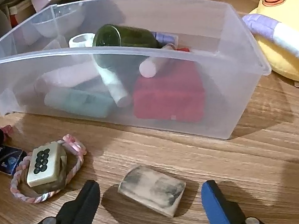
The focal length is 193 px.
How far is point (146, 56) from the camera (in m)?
0.101
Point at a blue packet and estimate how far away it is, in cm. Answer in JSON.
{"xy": [4, 159], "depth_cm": 13.9}
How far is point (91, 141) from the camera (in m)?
0.156
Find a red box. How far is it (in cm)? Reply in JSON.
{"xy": [168, 95], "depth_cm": 12.4}
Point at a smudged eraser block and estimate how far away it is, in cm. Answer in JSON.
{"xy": [153, 189], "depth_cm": 11.8}
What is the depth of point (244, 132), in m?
0.155
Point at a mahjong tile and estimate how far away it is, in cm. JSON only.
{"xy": [45, 168], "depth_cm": 11.8}
